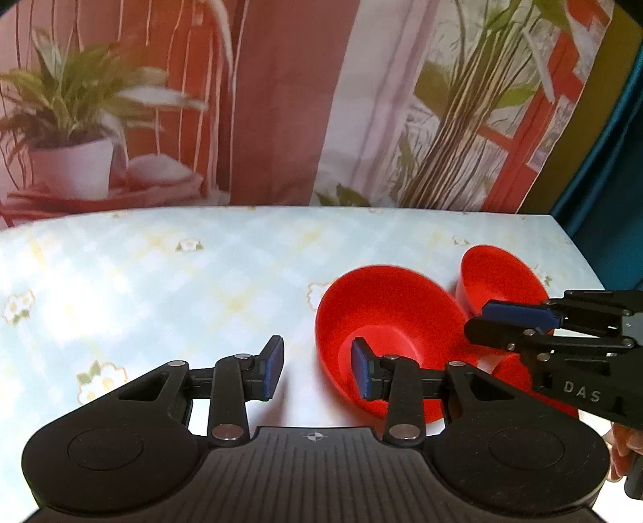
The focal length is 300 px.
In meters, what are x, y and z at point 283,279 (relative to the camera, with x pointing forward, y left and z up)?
(0.267, 0.028, -0.007)

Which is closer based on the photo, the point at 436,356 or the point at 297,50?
the point at 436,356

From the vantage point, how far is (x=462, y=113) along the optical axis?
12.82 inches

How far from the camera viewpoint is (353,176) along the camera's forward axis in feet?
1.31

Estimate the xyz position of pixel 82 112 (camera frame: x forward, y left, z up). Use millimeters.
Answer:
(234, 272, 185)

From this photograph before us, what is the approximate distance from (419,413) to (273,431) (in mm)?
36

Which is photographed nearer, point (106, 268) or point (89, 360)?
point (89, 360)

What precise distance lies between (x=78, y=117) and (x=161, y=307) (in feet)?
0.86

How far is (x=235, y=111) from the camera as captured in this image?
11.76 inches

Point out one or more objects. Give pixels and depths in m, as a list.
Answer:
- flowered tablecloth (141, 282): 0.235 m

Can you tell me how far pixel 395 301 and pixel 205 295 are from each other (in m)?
0.16

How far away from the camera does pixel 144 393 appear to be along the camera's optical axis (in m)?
0.07

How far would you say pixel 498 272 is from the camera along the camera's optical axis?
0.911 ft

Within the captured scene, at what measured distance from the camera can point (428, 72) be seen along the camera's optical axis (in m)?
0.28

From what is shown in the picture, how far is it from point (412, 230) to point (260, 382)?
0.30m

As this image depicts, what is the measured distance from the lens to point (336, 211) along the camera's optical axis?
13.92 inches

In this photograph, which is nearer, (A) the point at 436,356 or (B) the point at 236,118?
(A) the point at 436,356

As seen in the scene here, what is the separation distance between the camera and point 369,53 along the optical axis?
0.26 metres
